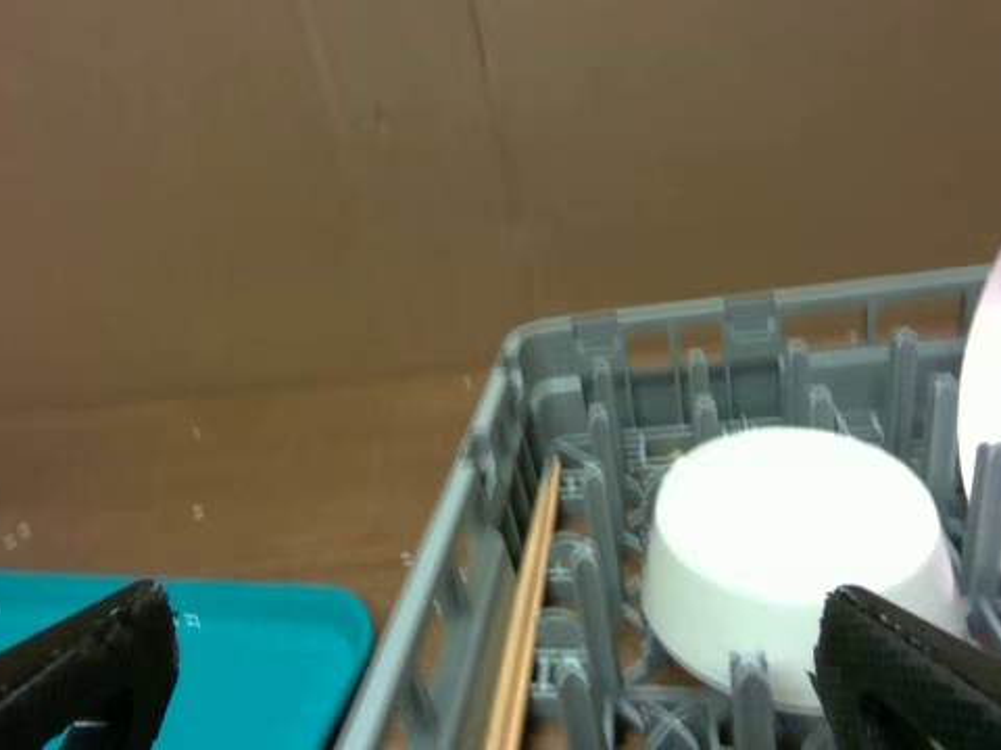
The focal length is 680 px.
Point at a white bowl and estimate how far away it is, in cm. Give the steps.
Position in the image: (793, 546)
Endpoints: (657, 636), (927, 487)
Span in pixels = √((927 - 657)² + (636 - 487)²) = 308 px
Real span ≈ 11.2 cm
Distance from the camera = focal length × real span / span in pixels = 680 × 11.2 / 308 = 24.7 cm
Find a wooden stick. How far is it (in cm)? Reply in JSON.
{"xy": [522, 607], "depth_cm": 32.4}
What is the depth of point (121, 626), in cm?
8.2
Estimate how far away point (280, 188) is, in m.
0.632
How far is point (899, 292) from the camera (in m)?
0.389
